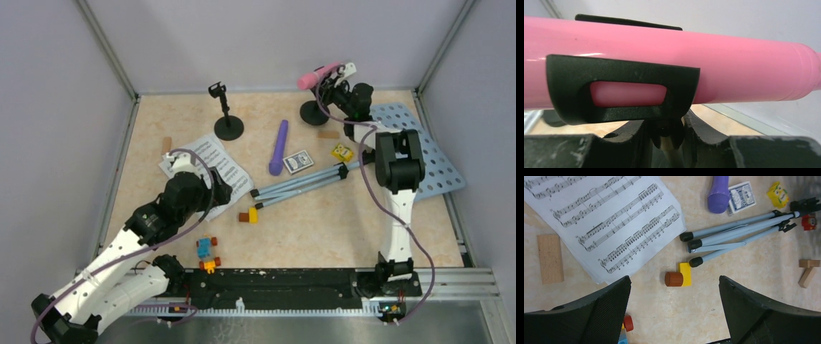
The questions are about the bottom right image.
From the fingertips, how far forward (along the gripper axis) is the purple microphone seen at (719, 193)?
The forward offset of the purple microphone seen at (719, 193) from the gripper's fingertips along the gripper's pointing direction is 9.3 inches.
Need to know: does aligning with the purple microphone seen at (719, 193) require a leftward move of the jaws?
No
